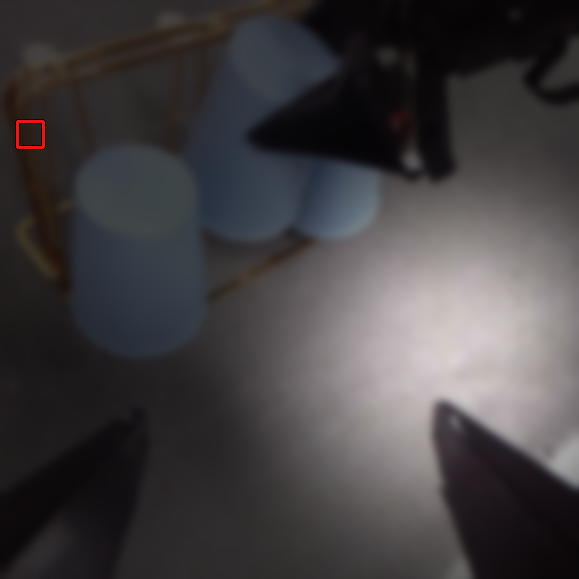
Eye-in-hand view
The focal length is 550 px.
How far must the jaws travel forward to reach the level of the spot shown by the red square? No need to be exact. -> 7 inches.
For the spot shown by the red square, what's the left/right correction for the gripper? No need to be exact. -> Left 5 inches.
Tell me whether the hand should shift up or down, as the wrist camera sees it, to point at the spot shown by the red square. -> Up.
